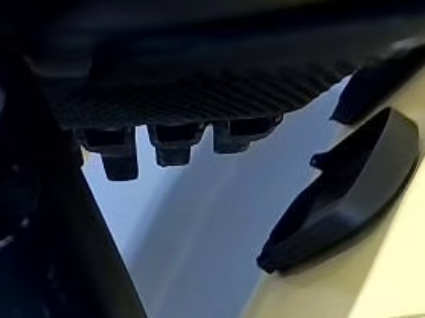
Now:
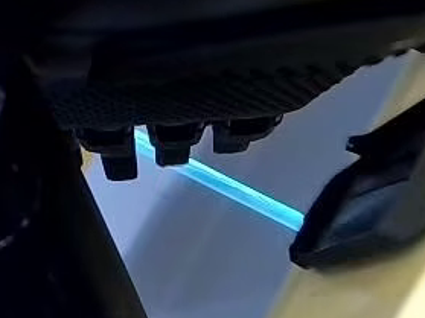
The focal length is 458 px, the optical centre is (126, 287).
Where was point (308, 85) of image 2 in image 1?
on the gripper
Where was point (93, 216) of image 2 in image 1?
on the gripper
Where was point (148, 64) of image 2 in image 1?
on the gripper
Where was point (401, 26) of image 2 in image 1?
on the gripper
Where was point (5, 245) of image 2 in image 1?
on the gripper
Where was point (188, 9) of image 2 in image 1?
on the gripper
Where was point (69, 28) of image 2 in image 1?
on the gripper
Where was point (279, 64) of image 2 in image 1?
on the gripper
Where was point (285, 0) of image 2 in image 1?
on the gripper
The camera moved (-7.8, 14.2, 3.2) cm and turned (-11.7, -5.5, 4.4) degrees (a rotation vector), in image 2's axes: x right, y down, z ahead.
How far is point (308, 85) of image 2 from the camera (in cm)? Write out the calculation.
Match in image 1: it moves with the camera, so can't triangulate
Depth by eye ≈ 6.2 cm
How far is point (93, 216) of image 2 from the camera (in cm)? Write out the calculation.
Match in image 1: it moves with the camera, so can't triangulate
Depth by eye ≈ 6.1 cm
